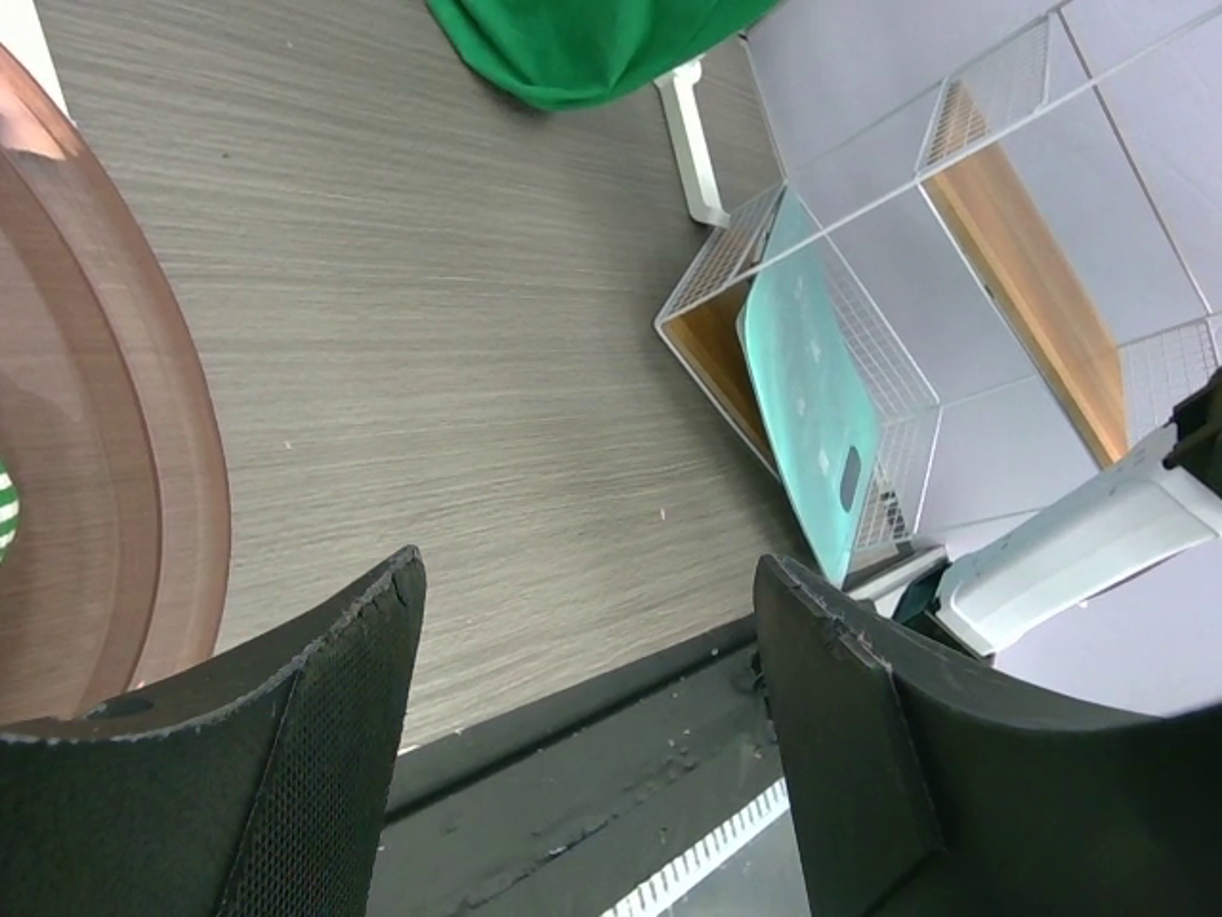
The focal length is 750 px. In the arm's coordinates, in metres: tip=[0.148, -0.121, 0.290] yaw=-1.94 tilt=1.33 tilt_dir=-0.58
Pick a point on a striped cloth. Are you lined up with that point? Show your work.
Striped cloth: at (10, 505)
Where the gripper would land if lowered straight down: (208, 669)
Error right in the picture ≈ -0.090 m
Error up in the picture ≈ 0.039 m
Picture right, in the arm's axes = (cos(yaw), sin(yaw)) = (cos(-1.94), sin(-1.94)) = (-0.361, -0.933)
Picture up, in the arm's axes = (-sin(yaw), cos(yaw)) = (0.933, -0.361)
Move = error right * picture right + error up * picture up = -0.090 * (-0.361, -0.933) + 0.039 * (0.933, -0.361) = (0.069, 0.070) m
New position = tip + move = (0.148, -0.121) + (0.069, 0.070) = (0.217, -0.051) m
Length of the move = sqrt(0.069^2 + 0.070^2) = 0.098 m
Lined up (within 0.02 m)? 0.098 >= 0.02, so no
